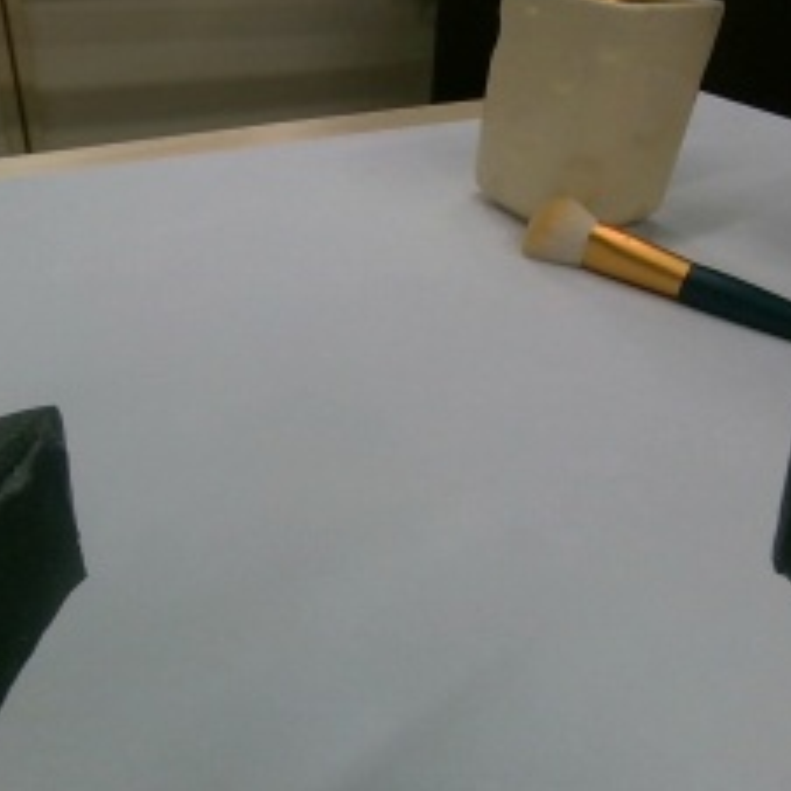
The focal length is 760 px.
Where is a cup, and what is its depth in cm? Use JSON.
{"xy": [596, 99], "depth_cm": 33.8}
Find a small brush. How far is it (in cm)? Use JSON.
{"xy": [712, 288], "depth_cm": 32.3}
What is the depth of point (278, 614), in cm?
18.5
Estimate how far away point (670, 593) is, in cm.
19.9
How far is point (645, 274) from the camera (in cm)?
33.6
